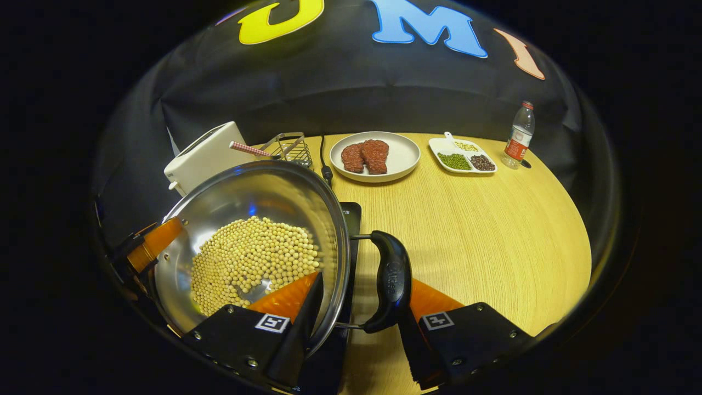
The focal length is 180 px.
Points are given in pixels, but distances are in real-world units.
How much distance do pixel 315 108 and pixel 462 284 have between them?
0.574 m

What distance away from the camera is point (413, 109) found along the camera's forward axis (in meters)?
0.424

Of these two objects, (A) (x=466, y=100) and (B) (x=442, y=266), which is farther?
(A) (x=466, y=100)

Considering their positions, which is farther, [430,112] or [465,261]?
[430,112]

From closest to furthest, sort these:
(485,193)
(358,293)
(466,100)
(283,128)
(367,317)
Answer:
(367,317)
(358,293)
(485,193)
(466,100)
(283,128)

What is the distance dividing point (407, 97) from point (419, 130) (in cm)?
12.6

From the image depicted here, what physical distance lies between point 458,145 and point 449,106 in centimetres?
14.5

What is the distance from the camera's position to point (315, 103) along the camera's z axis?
43.1cm

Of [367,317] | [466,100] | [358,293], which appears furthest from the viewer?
[466,100]

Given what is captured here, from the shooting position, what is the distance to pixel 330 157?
366 mm

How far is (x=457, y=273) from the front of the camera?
0.623 ft

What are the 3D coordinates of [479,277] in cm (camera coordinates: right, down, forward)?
(17.7, 11.9, 17.5)

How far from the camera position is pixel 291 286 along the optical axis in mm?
108

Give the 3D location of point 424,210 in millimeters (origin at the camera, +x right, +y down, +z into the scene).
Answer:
(122, 18, 278)

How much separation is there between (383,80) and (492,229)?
1.548 ft

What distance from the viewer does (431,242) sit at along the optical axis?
233 millimetres

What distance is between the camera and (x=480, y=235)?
22.2 cm

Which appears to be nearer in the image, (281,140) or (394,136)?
(394,136)

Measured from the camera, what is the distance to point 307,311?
81mm

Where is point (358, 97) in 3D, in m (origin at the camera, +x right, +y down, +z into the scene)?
(0.019, -0.331, 0.412)

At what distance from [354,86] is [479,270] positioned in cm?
53.8

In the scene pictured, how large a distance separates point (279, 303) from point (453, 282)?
0.690 feet

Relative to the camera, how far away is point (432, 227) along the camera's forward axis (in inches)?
9.89
